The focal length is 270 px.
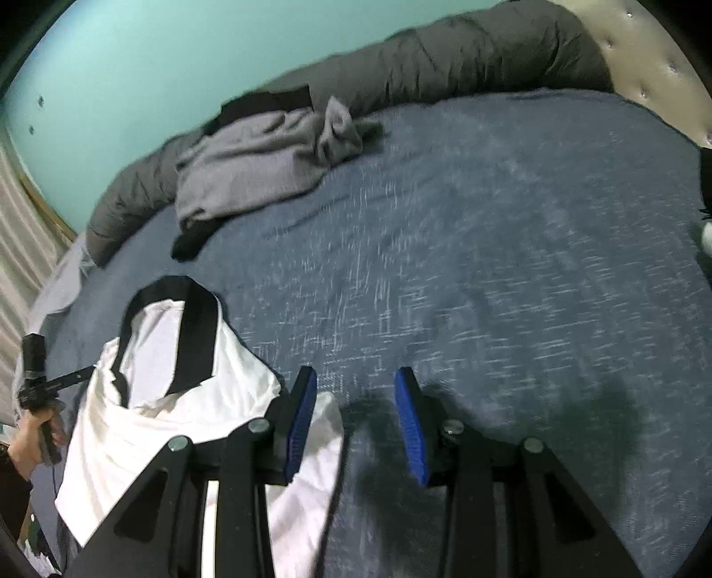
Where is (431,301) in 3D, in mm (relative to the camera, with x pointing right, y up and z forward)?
(49, 2, 168)

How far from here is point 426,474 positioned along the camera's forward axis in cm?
6.5

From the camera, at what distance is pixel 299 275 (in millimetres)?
234

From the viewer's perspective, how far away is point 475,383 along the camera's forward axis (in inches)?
5.03

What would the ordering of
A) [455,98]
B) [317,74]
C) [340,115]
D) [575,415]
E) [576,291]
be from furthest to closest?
[317,74]
[455,98]
[340,115]
[576,291]
[575,415]

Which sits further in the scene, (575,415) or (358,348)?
(358,348)

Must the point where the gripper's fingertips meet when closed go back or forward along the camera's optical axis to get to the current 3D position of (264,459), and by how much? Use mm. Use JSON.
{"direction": "back", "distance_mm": 61}

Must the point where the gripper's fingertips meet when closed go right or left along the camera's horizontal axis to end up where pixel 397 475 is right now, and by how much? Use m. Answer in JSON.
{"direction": "right", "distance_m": 0.020}

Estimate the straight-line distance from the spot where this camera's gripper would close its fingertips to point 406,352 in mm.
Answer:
39

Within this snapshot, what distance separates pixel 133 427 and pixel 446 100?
27.97 inches

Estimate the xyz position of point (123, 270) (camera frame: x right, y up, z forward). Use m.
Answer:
(-0.609, 0.091, 0.524)

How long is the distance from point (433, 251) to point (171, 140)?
101.5cm

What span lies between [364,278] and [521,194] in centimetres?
16.3

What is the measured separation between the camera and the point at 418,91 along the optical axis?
16.25 inches

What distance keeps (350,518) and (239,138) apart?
552 mm

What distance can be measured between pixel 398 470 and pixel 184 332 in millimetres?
207

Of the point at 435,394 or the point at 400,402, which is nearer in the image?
the point at 400,402

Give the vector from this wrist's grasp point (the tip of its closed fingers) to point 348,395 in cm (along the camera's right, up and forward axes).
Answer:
(-0.5, -1.6, 2.2)

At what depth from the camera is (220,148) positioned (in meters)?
0.390

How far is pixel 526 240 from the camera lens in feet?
0.552

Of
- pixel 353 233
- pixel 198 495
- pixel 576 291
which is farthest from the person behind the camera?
pixel 353 233

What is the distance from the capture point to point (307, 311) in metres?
0.204

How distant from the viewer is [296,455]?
0.076 metres

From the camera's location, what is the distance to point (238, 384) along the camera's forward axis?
0.561 ft

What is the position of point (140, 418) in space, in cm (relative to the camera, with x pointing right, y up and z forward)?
(-20.7, -11.0, 18.8)

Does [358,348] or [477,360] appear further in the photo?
[358,348]

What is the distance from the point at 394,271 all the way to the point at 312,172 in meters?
0.229
